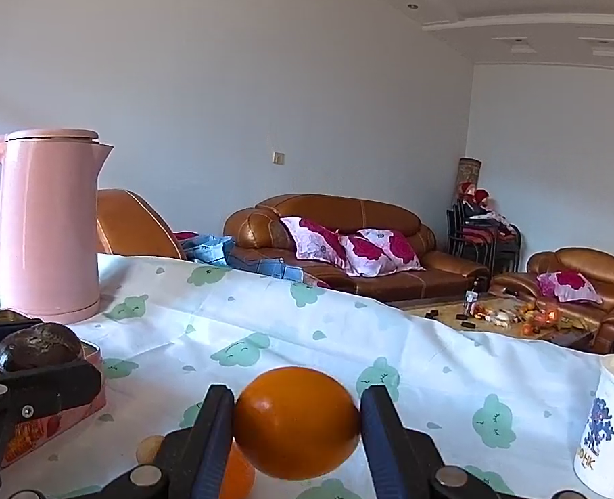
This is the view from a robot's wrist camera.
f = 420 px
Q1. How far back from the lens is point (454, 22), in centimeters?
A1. 354.3 centimeters

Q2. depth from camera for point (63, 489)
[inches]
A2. 7.3 inches

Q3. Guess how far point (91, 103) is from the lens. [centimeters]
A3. 218.9 centimeters

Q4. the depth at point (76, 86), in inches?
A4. 83.0 inches

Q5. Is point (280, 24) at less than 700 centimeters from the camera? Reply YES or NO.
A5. YES

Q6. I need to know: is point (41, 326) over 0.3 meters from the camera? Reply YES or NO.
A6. NO

